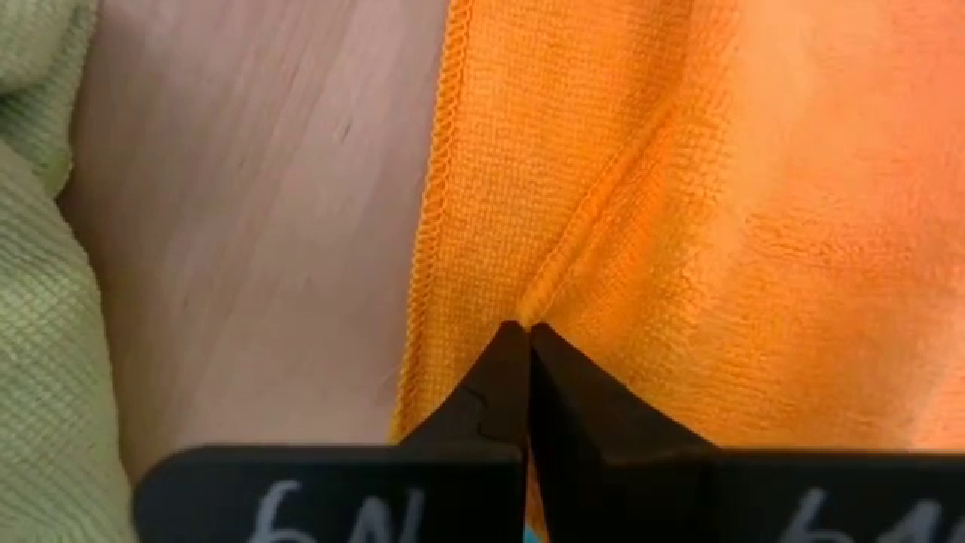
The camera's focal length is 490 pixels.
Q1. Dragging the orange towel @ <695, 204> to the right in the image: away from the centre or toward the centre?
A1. Away from the centre

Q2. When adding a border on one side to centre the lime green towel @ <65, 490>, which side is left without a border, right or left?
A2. Right

